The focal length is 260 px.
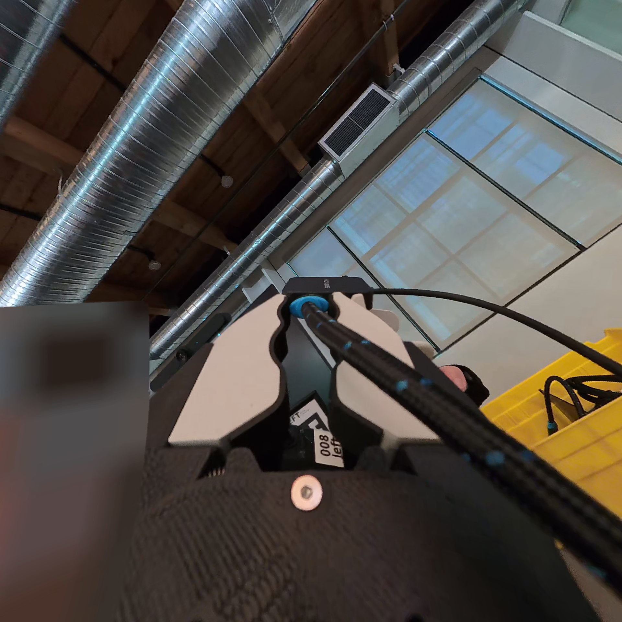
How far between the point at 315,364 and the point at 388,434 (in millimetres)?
1587

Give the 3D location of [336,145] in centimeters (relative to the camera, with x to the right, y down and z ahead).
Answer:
(23.8, -153.3, 241.4)

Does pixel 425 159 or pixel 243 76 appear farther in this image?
pixel 425 159

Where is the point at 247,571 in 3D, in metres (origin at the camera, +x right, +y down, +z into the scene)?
(-0.010, 0.041, 0.041)

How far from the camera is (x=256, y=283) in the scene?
3.352 meters

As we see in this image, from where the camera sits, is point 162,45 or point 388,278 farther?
point 388,278

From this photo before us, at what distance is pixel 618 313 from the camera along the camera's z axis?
220.2 cm

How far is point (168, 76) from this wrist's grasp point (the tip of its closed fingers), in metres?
1.873

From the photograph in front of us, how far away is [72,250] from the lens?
1.724m

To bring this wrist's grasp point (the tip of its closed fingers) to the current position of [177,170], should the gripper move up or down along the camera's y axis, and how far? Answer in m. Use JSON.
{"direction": "up", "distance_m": 0.913}

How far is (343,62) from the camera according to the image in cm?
254.8

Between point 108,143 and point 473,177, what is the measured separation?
10.544ft

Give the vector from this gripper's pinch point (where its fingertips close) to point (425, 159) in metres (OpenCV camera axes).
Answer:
(1.325, -1.739, 2.864)

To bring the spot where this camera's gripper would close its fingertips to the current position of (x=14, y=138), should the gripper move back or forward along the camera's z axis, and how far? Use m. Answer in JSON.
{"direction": "forward", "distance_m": 1.362}

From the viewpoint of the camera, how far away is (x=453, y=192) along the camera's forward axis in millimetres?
2864

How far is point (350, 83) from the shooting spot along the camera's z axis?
9.023 feet

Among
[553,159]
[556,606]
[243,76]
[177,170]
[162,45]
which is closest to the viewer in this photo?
[556,606]

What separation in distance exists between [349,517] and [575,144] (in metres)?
3.846

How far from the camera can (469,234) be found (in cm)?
277.0

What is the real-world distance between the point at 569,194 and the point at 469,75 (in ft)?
5.445

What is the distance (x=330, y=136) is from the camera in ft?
8.000

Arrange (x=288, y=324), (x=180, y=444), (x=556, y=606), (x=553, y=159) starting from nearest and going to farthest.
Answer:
(x=556, y=606)
(x=180, y=444)
(x=288, y=324)
(x=553, y=159)

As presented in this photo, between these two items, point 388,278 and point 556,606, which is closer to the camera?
point 556,606

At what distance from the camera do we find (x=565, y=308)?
2.347 meters

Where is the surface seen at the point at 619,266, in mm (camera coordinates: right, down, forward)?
(2640, -383, 2230)

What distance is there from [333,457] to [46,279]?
7.923 feet

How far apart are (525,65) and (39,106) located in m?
4.154
